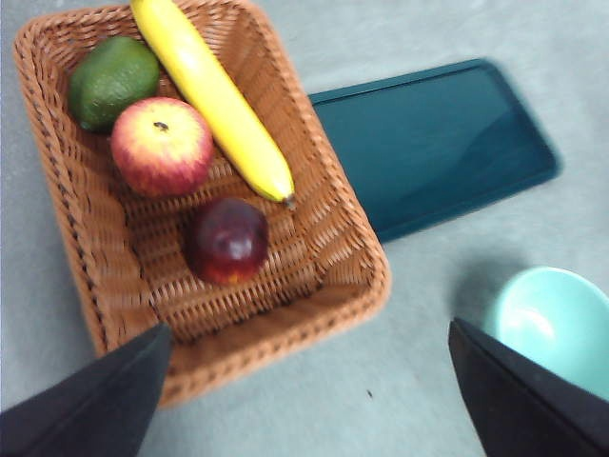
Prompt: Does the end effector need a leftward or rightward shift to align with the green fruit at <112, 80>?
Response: Left, judging by the image.

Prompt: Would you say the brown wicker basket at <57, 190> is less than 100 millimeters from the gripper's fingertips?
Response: No

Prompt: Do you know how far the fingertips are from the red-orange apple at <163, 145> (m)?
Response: Distance is 0.213 meters.

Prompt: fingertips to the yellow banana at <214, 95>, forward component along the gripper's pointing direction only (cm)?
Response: 24.7 centimeters forward.

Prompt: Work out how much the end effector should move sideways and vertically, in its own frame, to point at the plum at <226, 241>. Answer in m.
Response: It's 0.057 meters left and 0.036 meters down in the gripper's frame.

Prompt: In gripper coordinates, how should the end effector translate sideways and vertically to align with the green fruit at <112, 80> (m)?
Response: Shift 0.144 meters left and 0.062 meters up.

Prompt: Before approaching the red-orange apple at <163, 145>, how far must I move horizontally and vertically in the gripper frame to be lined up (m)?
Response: Shift 0.101 meters left and 0.022 meters up.

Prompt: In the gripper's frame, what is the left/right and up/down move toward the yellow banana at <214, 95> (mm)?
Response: Move 77 millimeters left and 50 millimeters up.

